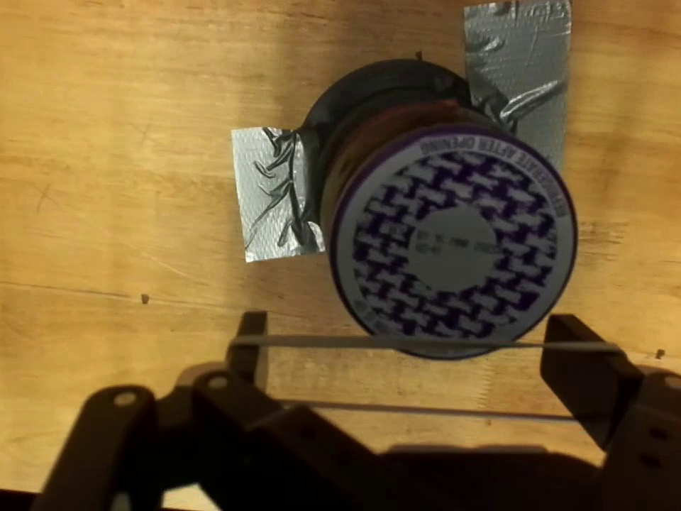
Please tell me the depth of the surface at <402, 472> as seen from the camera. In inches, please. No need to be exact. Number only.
3
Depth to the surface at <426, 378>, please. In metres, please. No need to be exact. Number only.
0.31
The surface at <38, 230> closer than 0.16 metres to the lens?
No.
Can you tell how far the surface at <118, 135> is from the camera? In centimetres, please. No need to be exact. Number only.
26
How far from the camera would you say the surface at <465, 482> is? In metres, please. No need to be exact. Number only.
0.09
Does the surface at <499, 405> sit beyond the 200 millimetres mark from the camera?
Yes.
